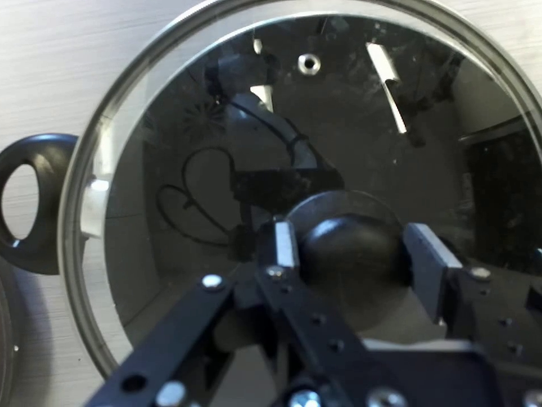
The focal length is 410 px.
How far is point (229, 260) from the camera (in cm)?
20.8
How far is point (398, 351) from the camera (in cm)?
9.7
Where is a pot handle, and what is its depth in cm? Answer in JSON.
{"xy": [49, 186], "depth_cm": 23.5}
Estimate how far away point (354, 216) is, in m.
0.161
